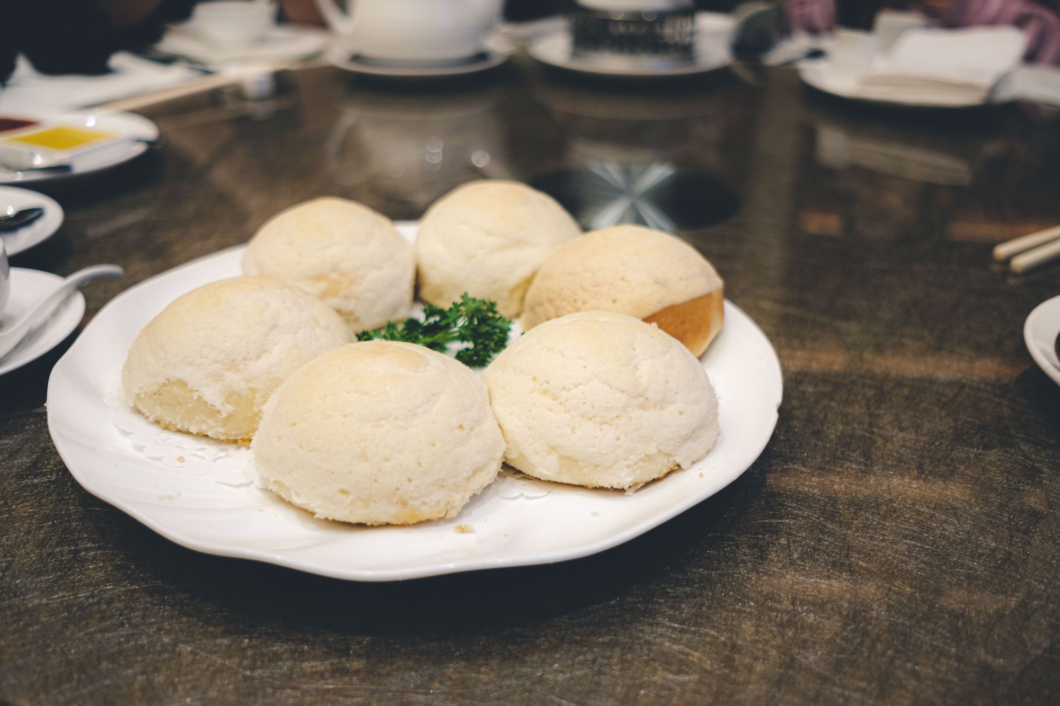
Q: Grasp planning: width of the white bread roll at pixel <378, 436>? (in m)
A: 0.080 metres
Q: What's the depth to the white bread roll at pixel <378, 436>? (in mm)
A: 291 millimetres
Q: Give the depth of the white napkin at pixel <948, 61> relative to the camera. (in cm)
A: 74.6 centimetres
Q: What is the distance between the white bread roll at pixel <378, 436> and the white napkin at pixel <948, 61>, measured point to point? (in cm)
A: 65.8 centimetres
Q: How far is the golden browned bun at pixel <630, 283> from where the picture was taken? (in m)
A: 0.376 metres
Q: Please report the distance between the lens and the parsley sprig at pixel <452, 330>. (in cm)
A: 39.3 centimetres
